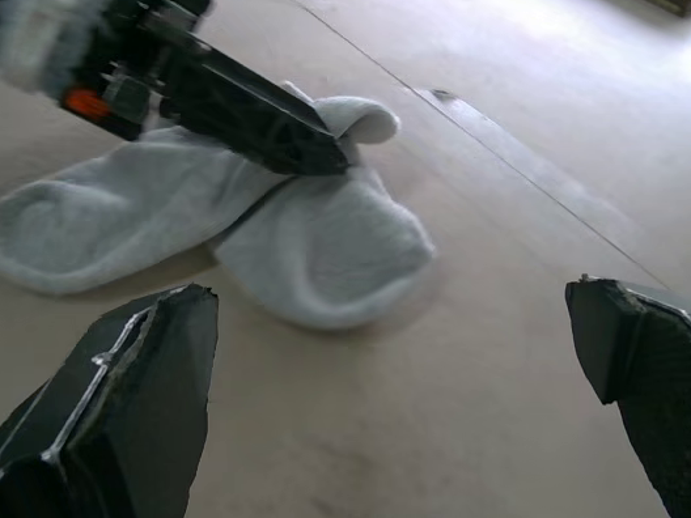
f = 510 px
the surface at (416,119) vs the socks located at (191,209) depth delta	8.4 centimetres.
